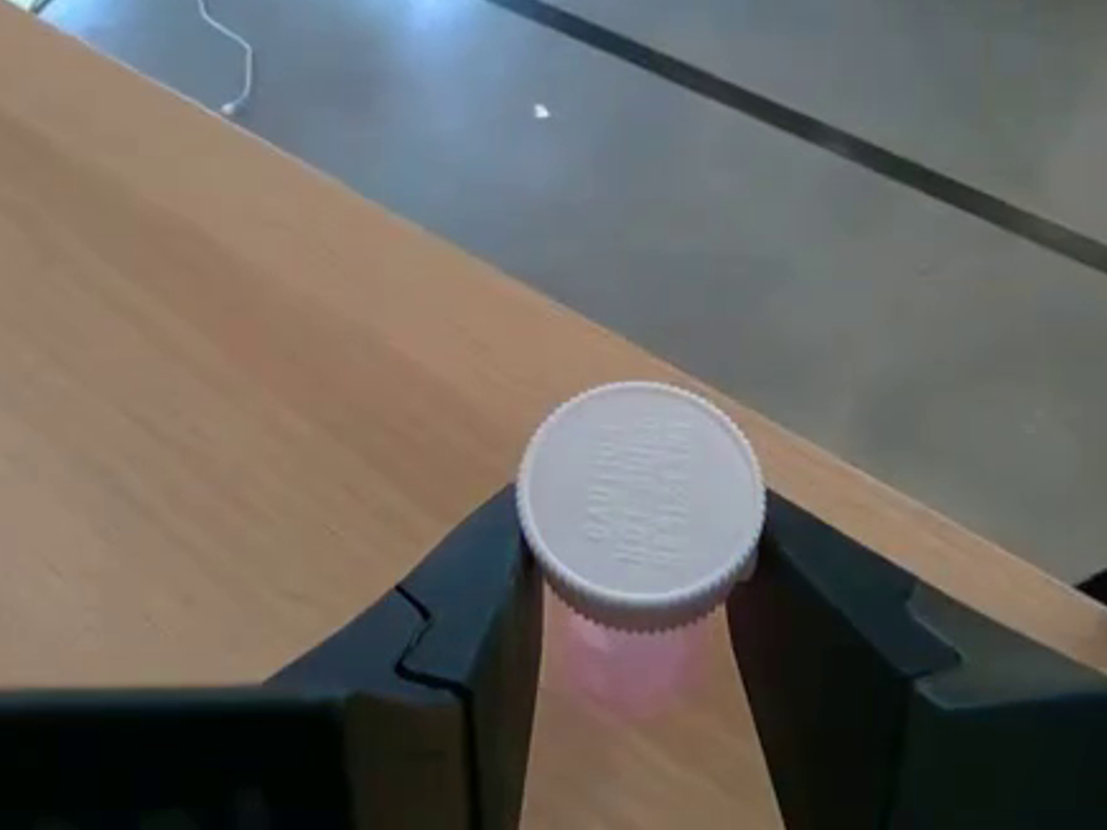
For grasp planning: is the width of the white cap seen at (642, 500) less than 4 centimeters?
1. No
2. Yes
2
right or left: where does the shelf board seen at (67, 372) have to go to get to the white cap seen at (642, 500)?
1. left
2. right
2
With respect to the camera, is the white cap seen at (642, 500) moved farther or closer when it's brought to the shelf board seen at (67, 372)?
1. closer
2. farther
2
In the image, to move the shelf board seen at (67, 372) to the white cap seen at (642, 500), is the direction down or up?
1. down
2. up
1
